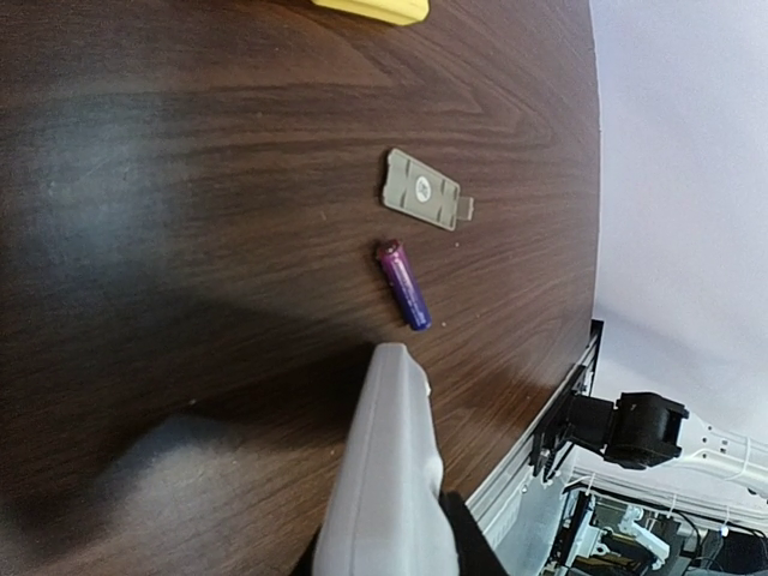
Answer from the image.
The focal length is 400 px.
Q: Sighting down the gripper, is the purple battery within 1.9 centimetres of that line?
A: no
Q: In the direction the gripper is pointing, how far off is the purple battery? Answer in a sentence.
A: The remaining forward travel before the fingers are even with the purple battery is 8.6 centimetres.
